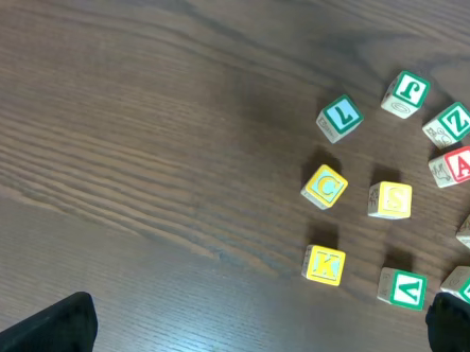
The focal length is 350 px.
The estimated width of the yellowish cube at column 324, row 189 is 0.030 m.
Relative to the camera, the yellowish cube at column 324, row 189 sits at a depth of 0.314 m.
